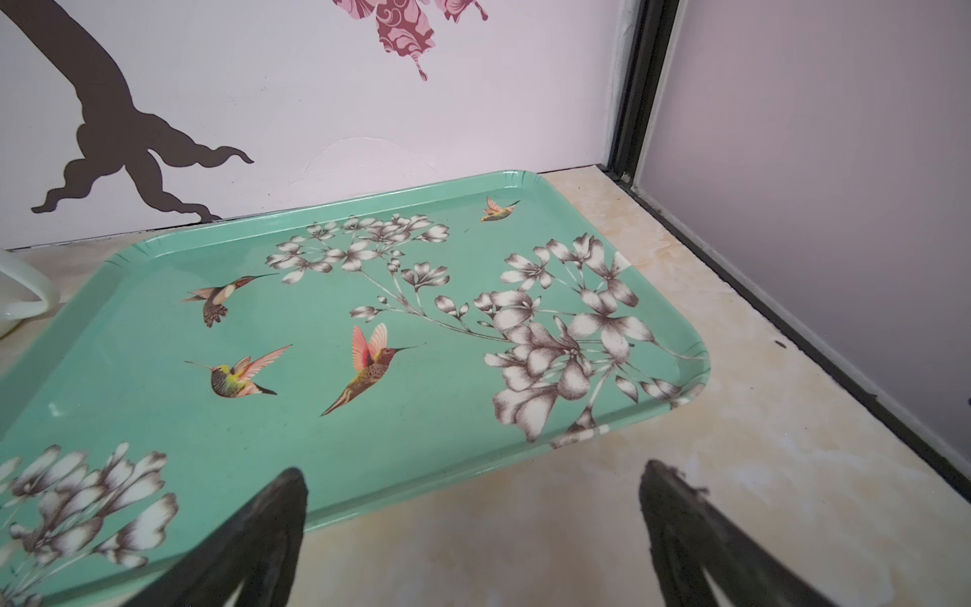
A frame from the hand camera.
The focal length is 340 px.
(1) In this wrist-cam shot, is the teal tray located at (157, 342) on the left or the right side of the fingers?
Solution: left
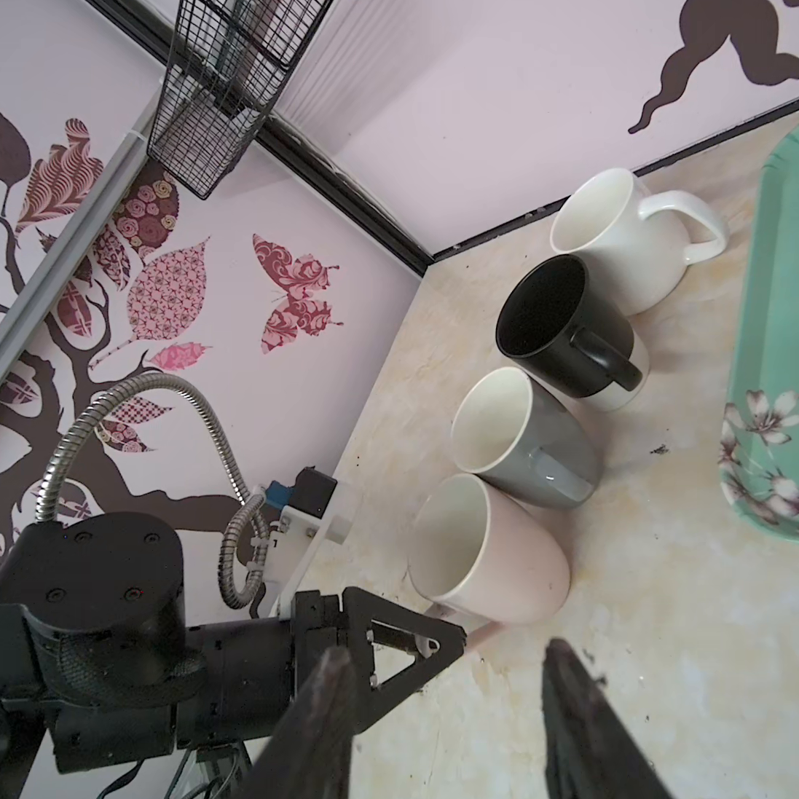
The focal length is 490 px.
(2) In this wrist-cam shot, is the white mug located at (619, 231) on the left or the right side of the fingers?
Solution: right
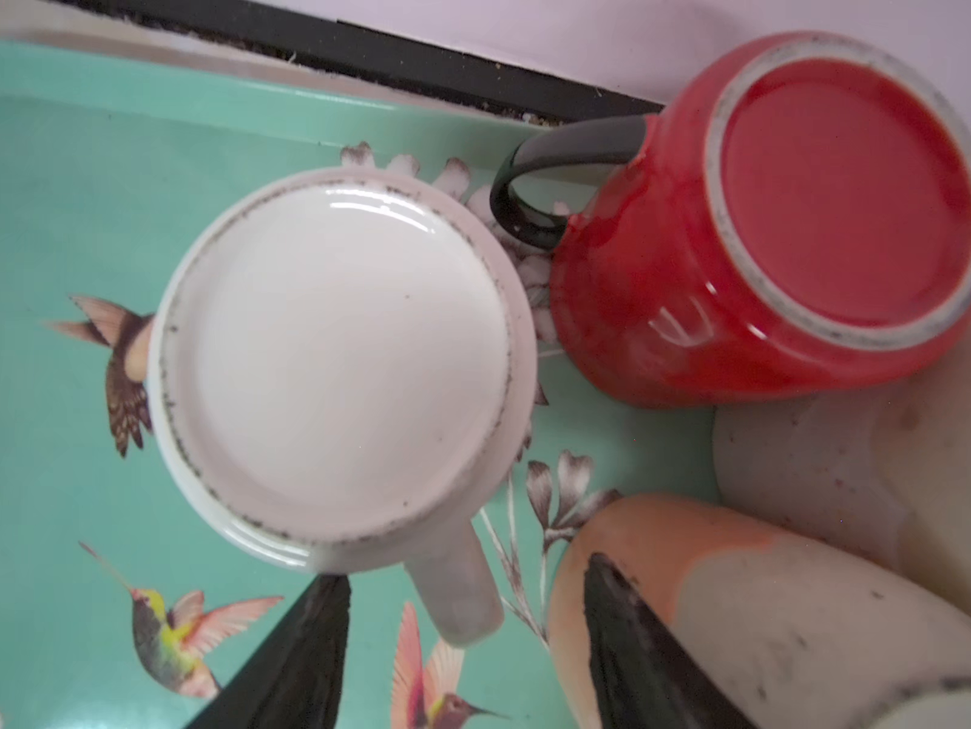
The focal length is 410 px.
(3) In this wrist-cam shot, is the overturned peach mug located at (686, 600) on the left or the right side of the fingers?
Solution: right
